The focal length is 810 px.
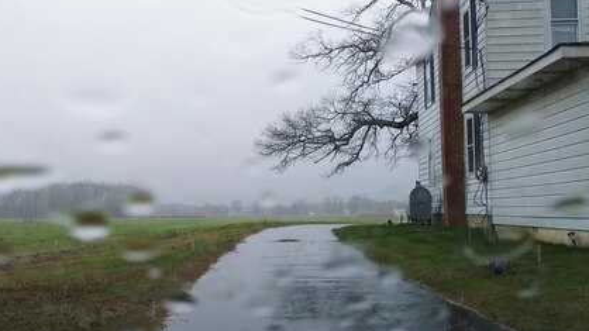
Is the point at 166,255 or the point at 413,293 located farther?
the point at 166,255

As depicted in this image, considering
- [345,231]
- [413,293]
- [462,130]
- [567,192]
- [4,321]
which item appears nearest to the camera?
[4,321]

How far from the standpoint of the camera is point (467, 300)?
1065 centimetres

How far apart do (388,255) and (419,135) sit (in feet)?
36.4

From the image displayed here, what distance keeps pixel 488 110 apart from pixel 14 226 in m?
11.5

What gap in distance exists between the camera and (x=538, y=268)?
39.3ft

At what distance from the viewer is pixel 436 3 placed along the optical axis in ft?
78.2

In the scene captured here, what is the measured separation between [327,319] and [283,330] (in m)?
0.82

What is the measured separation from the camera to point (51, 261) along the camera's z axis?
16907 mm

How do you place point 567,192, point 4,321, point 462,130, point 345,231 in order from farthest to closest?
point 345,231 > point 462,130 > point 567,192 > point 4,321

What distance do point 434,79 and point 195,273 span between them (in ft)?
41.1

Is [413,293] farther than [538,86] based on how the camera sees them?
No

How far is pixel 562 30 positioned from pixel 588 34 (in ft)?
2.14

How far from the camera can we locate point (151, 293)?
1215 centimetres

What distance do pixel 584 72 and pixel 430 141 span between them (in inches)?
451

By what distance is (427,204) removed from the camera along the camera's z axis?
78.1 feet

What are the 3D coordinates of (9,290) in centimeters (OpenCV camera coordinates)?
(-430, 189, 1200)

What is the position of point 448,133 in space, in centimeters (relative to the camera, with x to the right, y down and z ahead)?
(416, -88, 2201)

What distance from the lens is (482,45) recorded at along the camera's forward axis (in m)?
19.3

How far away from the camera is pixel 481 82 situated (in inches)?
771

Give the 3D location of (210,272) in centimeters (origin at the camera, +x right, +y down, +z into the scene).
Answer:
(-154, 196, 1478)

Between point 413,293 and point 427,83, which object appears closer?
point 413,293

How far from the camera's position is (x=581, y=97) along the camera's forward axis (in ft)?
45.9
